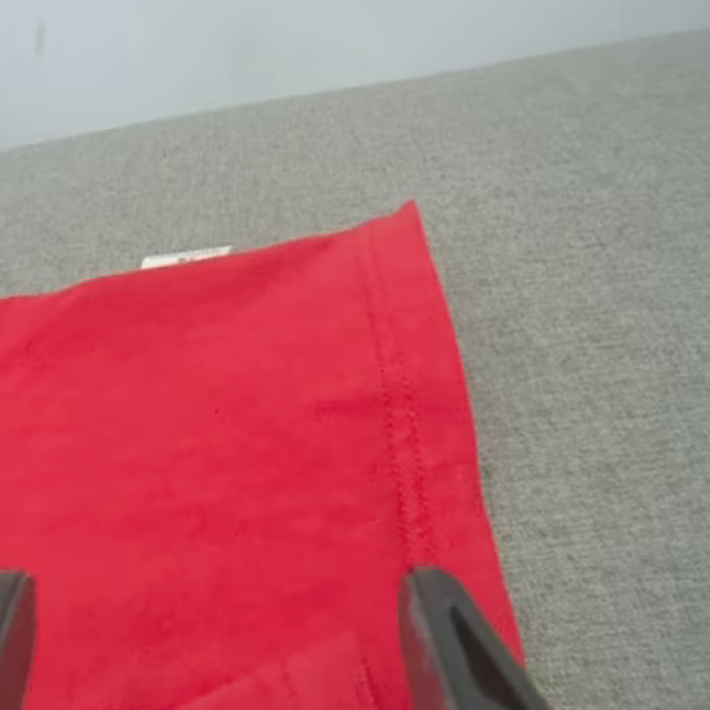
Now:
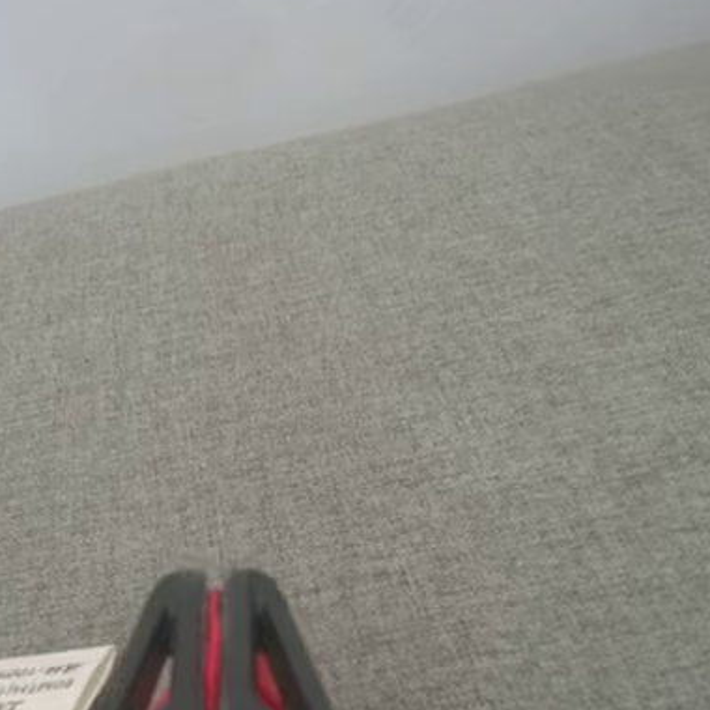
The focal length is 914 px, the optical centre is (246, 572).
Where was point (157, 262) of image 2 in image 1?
[241, 128]
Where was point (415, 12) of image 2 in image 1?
[447, 29]
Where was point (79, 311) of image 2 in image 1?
[193, 148]
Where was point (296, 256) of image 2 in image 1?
[322, 125]
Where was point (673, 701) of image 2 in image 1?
[463, 273]
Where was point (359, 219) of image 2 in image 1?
[363, 109]
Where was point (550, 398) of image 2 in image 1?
[443, 176]
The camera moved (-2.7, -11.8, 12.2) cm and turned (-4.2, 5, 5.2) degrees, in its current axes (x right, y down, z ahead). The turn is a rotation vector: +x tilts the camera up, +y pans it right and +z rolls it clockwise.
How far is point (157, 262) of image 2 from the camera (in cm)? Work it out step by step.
In image 1: (241, 128)
Lens distortion: small
With the camera's turn undone = (241, 128) rotated by (4.2, -5, -5.2) degrees = (114, 45)
Shift in y = 45 - 262 = -217 px
Pixels from centre = 45 - 572 = -527 px
Depth = (focal length * move down - pixels from centre * move ahead) / shift = (914 * (-11.8) - (-527) * 12.2) / (-217) = (-10785.2 - (-6429.4)) / (-217) = -4355.8 / (-217) = 20.1 cm
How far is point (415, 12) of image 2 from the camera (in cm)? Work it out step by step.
In image 1: (447, 29)
Lens distortion: small
With the camera's turn undone = (447, 29) rotated by (4.2, -5, -5.2) degrees = (318, -71)
Shift in x = 318 - 415 = -97 px
Pixels from centre = 318 - 246 = 72 px
Depth = (focal length * move right - pixels from centre * move ahead) / shift = (914 * (-2.7) - 72 * 12.2) / (-97) = (-2467.8 - 878.4) / (-97) = -3346.2 / (-97) = 34.5 cm
